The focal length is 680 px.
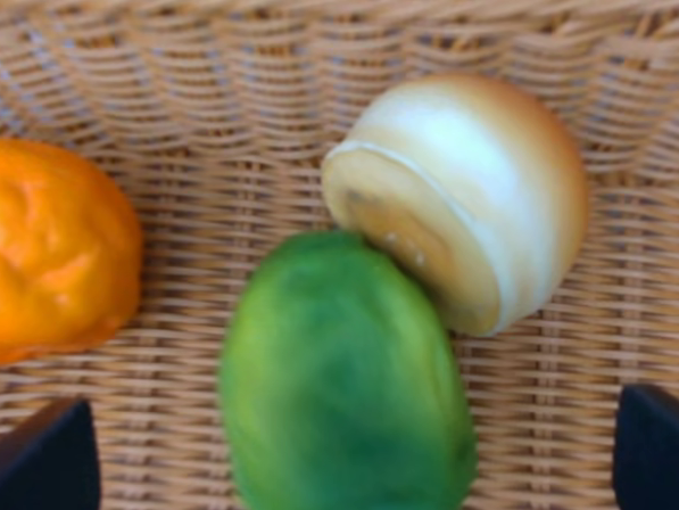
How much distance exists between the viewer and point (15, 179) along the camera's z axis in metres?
0.165

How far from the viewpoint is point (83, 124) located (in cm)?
22.3

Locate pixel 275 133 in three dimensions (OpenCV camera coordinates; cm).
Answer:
(-2.0, -3.9, 21.8)

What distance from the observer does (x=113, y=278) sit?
17.7cm

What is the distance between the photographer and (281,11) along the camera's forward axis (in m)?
0.179

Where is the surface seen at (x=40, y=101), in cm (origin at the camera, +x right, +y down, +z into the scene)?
(-9.3, -4.8, 21.4)

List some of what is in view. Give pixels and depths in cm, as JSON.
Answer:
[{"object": "orange", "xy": [43, 248], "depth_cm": 16.3}, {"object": "tan basket", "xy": [197, 42], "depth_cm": 19.0}, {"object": "green fruit", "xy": [345, 396], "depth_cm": 15.9}, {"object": "pale peach", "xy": [470, 192], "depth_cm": 16.0}]

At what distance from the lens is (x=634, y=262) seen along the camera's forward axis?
223mm

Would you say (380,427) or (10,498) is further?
(380,427)

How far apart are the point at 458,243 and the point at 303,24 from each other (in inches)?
2.80

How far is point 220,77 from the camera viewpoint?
0.200 metres

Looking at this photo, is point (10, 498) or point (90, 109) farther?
point (90, 109)

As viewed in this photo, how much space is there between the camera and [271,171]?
0.231m

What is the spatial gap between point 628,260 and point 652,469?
129mm

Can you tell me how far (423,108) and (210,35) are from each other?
63 mm

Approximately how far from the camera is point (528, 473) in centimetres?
20.9

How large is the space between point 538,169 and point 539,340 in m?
0.073

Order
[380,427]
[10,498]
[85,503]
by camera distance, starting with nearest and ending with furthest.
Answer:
[10,498] → [85,503] → [380,427]
